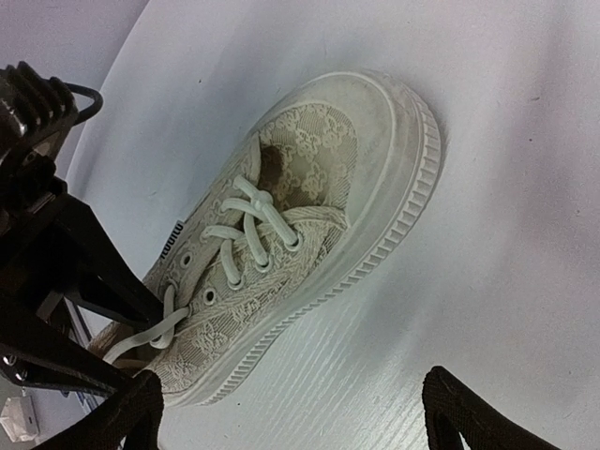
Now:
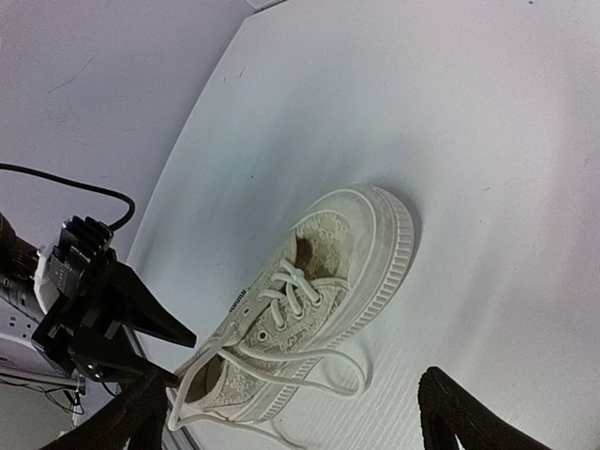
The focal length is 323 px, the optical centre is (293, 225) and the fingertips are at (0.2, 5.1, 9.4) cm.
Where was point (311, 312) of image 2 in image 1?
[283, 262]
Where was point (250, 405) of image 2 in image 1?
[194, 390]
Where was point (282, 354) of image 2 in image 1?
[237, 327]
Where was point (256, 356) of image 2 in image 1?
[199, 329]
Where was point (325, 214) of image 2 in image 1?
[309, 107]
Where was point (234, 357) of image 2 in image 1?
[171, 332]
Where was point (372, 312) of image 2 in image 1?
[374, 262]
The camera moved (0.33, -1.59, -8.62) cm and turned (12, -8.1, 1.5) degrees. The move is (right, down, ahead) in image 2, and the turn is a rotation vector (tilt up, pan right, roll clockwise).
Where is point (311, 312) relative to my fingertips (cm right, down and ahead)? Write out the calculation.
In image 1: (283, 262)
Lens distortion: small
With the camera's turn undone = (283, 262) rotated by (-12, 8.1, -1.5) degrees = (332, 333)
Parallax in x = 332 - 311 = 21 px
Pixels from centre = 332 - 293 = 39 px
Depth = (focal length * move right - pixels from centre * move ahead) / parallax = (323 * 0.33 - 39 * (-8.62)) / 21 = (106.59 - (-336.18)) / 21 = 442.77 / 21 = 21.1 cm
Right of the camera = (x - centre x) * depth / focal length = (311 - 293) * 21.1 / 323 = 1.2 cm
Down from the camera = (y - centre y) * depth / focal length = (312 - 225) * 21.1 / 323 = 5.7 cm
From the fingertips = (right, down, depth) - fingertips = (1.2, 5.7, 21.1) - (0.2, 5.1, 9.4) = (1.0, 0.6, 11.7) cm
Between the fingers? no
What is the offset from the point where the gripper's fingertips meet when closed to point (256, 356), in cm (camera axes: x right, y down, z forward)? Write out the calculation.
In image 1: (199, 329)
Lens distortion: small
With the camera's turn undone = (199, 329) rotated by (-12, 8.1, -1.5) degrees = (244, 408)
Parallax in y = 408 - 356 = 52 px
Pixels from centre = 408 - 225 = 183 px
Depth = (focal length * move down - pixels from centre * move ahead) / parallax = (323 * (-1.59) - 183 * (-8.62)) / 52 = (-513.57 - (-1577.46)) / 52 = 1063.89 / 52 = 20.5 cm
Right of the camera ≈ -2.5 cm
Down from the camera ≈ 8.9 cm
From the fingertips = (right, down, depth) - fingertips = (-2.5, 8.9, 20.5) - (0.2, 5.1, 9.4) = (-2.7, 3.8, 11.1) cm
Between the fingers? no
